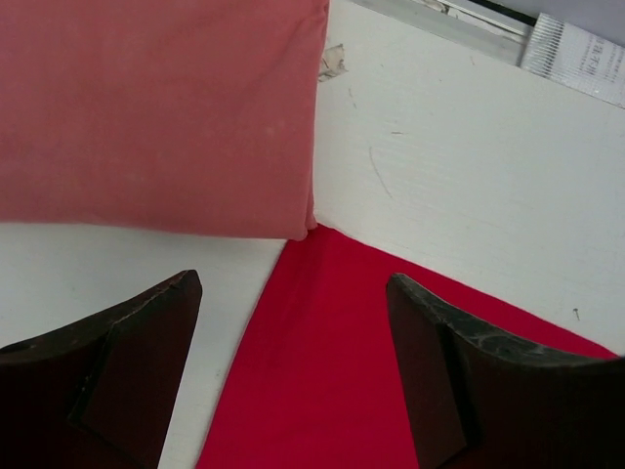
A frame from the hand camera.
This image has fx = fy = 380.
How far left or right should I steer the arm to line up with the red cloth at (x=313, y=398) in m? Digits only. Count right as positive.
+0.01
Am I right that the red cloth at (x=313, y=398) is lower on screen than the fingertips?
yes
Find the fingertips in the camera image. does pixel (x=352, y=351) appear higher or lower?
lower
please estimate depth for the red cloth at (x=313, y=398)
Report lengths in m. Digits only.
0.26
